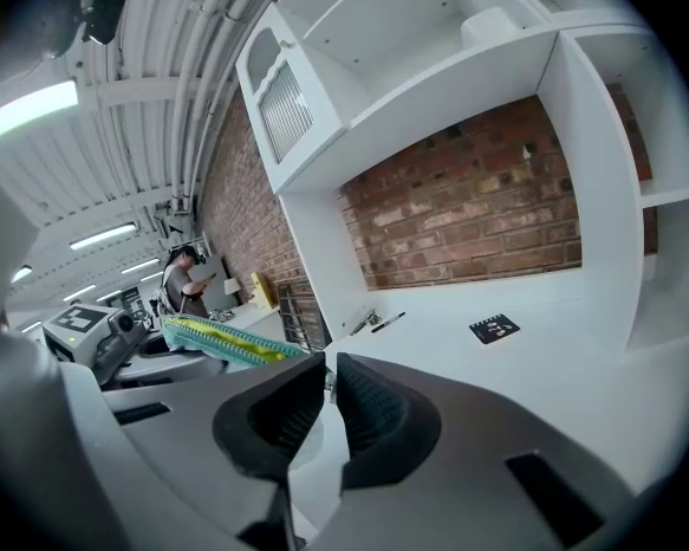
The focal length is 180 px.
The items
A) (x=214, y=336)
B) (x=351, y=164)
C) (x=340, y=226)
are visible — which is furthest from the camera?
(x=340, y=226)

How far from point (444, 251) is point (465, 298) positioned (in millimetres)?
167

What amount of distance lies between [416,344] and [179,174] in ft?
9.24

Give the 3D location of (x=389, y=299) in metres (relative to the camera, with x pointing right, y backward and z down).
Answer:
(0.166, -0.651, 0.090)

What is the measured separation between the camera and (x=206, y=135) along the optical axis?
1155 mm

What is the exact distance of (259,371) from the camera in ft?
0.26

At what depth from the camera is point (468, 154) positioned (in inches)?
15.51

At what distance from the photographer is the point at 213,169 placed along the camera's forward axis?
156.7 centimetres

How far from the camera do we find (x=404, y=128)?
1.065 ft

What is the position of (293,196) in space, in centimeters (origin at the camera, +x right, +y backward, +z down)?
(-15.7, -51.5, -24.5)

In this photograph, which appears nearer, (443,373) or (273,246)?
(443,373)

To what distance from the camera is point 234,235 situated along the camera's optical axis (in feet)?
5.49

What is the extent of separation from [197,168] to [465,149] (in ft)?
8.25

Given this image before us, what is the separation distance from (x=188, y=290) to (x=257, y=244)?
0.65 m

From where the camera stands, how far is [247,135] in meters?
0.96

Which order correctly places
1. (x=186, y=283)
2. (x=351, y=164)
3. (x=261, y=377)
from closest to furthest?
(x=261, y=377) → (x=351, y=164) → (x=186, y=283)

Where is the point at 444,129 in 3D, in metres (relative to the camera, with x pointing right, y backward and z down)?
(0.302, -0.399, -0.423)

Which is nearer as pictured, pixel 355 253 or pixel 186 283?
pixel 355 253

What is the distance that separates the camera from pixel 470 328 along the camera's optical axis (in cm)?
39.0

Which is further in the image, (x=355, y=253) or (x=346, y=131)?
(x=355, y=253)

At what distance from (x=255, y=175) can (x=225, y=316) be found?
4.098 ft

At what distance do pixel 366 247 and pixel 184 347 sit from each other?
0.69 meters

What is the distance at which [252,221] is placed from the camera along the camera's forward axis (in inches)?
51.47
